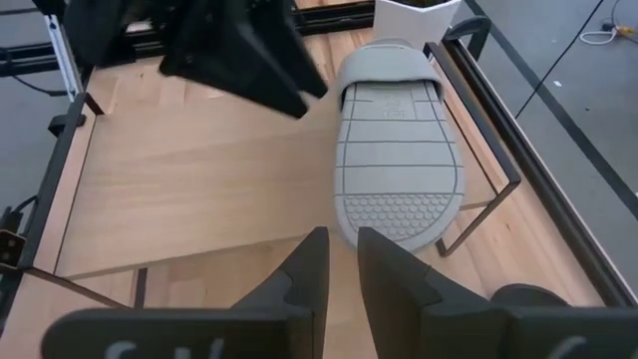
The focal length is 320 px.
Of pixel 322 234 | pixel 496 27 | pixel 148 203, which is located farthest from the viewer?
pixel 496 27

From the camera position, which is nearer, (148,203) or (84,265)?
(84,265)

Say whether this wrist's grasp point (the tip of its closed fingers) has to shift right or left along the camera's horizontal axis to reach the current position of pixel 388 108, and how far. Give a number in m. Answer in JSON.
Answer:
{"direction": "right", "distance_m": 0.053}

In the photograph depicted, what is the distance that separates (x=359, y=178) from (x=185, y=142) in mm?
213

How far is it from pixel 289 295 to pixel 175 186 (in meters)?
0.298

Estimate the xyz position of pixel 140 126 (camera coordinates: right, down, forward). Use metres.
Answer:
(-0.206, -0.064, 0.374)

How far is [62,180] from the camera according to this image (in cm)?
31.6

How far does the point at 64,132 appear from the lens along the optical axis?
0.345m

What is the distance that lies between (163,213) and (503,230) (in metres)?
0.427

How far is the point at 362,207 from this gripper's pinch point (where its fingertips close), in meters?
0.125

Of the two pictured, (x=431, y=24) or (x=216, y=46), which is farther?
(x=431, y=24)

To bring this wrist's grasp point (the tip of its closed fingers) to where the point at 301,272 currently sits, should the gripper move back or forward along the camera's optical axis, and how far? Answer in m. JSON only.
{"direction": "back", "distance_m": 0.038}

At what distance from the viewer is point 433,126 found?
274 millimetres

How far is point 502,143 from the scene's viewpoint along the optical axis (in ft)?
1.747

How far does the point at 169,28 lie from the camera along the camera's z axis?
15.8 centimetres

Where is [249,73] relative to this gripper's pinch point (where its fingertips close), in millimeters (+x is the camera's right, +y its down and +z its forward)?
(-48, -78, 68)

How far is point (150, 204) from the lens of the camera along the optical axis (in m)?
0.315

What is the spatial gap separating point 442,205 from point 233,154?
216 millimetres

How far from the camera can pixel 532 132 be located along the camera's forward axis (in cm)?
167.1

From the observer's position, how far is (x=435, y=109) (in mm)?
285

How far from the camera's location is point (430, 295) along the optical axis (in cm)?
6.2

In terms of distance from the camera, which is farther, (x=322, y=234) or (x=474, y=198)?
(x=474, y=198)

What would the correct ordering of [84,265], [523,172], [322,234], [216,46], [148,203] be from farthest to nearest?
[523,172] > [148,203] > [84,265] > [216,46] > [322,234]

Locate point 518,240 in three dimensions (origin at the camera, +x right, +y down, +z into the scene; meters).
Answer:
(0.272, 0.080, 0.434)

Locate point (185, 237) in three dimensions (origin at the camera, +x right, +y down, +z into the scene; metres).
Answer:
(-0.120, 0.051, 0.294)

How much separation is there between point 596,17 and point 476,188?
9.183 ft
